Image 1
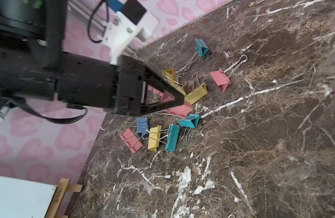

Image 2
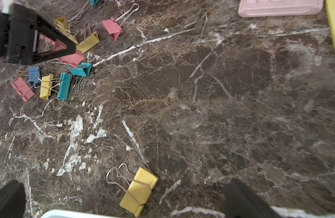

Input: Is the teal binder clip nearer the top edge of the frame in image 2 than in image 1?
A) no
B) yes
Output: B
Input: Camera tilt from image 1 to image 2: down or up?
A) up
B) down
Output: B
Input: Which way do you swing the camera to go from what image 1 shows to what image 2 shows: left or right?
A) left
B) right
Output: B
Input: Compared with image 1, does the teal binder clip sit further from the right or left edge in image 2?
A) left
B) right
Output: B
